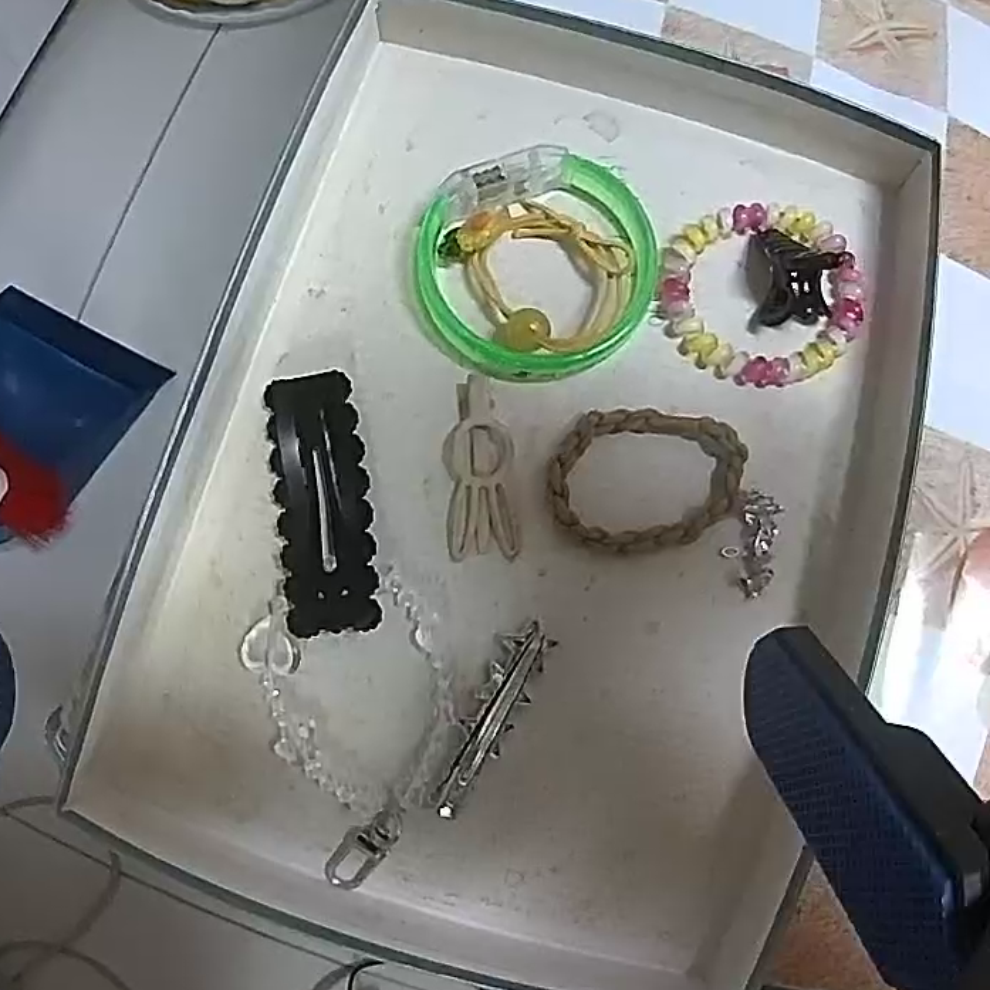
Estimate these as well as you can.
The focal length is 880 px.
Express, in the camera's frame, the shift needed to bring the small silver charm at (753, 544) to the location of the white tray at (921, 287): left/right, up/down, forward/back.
right 2.3 inches, up 3.2 inches and back 0.3 inches
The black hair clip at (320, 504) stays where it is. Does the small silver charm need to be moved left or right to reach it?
left
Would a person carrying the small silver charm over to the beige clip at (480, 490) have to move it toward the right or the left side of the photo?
left
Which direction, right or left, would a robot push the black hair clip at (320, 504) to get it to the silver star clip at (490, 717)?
right
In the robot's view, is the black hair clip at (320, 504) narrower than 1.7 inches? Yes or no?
yes
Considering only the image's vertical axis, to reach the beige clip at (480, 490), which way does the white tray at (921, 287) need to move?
down
